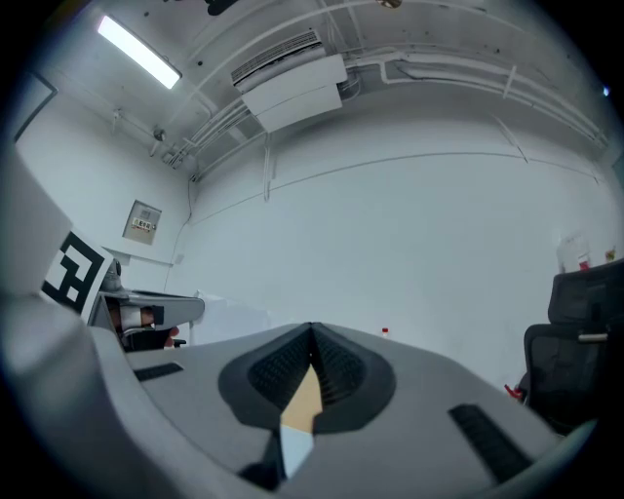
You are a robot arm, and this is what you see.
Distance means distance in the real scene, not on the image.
the point at (285, 117) distance from the point at (423, 159): 136 centimeters
measured distance the point at (210, 172) to the point at (355, 285): 274 centimeters
camera depth of the point at (423, 159): 86 centimeters
depth offset the point at (214, 226) relative to the point at (355, 285): 72 centimeters
